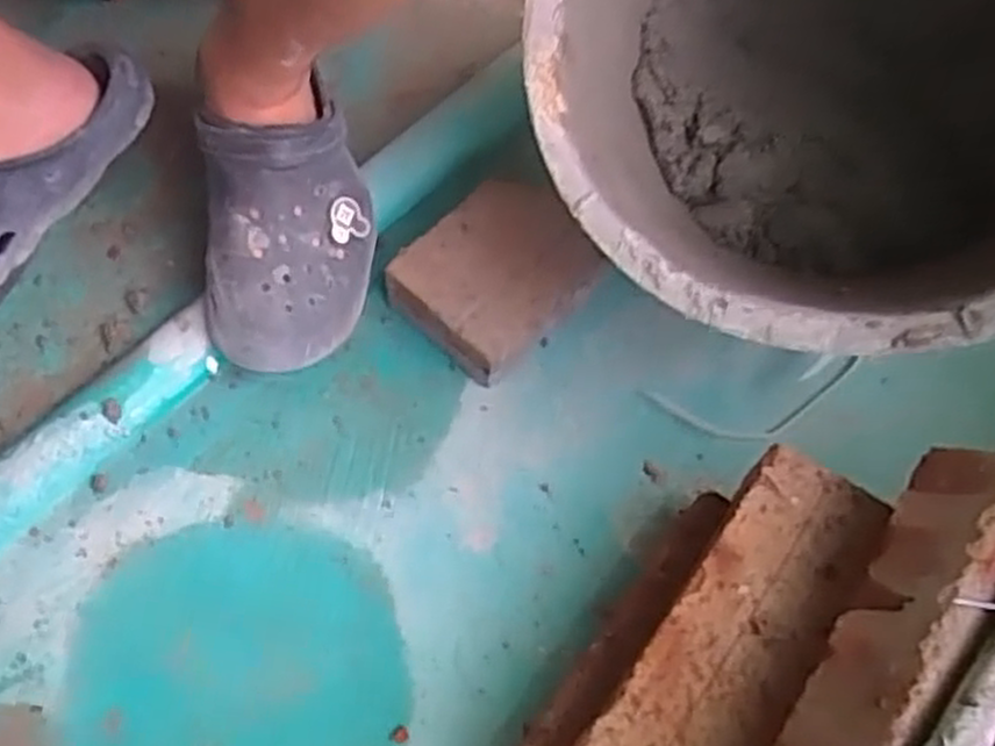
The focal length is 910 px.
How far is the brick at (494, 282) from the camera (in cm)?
62.1
